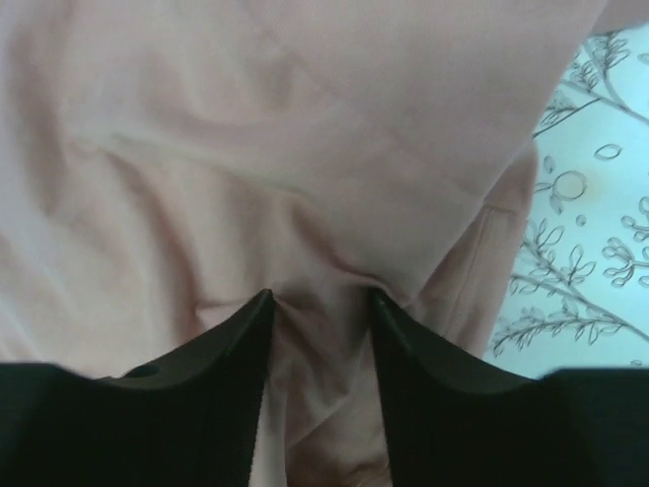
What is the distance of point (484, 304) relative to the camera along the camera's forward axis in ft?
0.473

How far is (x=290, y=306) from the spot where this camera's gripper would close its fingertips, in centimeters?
1.4

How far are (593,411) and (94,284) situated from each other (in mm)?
208

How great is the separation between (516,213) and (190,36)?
13.4cm

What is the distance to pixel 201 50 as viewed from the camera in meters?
0.147

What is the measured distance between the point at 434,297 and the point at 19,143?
0.627 ft

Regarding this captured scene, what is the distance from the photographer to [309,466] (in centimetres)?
17.2

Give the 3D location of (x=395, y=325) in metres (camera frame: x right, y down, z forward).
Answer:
(0.019, 0.020, 0.106)

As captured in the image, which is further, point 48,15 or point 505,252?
point 48,15

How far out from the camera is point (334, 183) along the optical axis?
0.138 meters

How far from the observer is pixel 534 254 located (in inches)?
5.31

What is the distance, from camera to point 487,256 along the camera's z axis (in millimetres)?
139

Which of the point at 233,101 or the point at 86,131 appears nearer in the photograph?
the point at 233,101

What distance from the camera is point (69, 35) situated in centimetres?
16.3

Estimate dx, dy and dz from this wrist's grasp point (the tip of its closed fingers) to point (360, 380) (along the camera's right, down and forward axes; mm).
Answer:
(16, 34, 11)

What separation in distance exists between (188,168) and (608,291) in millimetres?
159

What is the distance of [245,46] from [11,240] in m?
0.155

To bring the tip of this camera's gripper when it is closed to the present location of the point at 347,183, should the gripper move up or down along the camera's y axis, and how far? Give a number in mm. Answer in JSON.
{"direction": "up", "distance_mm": 41}

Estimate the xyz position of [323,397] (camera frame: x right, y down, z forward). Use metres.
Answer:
(0.000, 0.060, 0.159)

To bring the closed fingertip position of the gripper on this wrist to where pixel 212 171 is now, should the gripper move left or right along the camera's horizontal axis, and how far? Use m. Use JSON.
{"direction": "left", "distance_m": 0.042}

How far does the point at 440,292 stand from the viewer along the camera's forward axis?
5.58 inches

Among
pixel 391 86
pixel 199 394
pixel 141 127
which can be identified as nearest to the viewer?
pixel 199 394

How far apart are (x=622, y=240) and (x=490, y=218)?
0.041 meters

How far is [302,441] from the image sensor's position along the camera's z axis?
16.8 centimetres

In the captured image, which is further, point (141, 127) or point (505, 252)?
point (141, 127)

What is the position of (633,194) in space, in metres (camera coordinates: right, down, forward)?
(0.096, -0.017, 0.122)

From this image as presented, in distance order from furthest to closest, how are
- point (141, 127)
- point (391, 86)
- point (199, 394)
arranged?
point (141, 127) > point (391, 86) > point (199, 394)
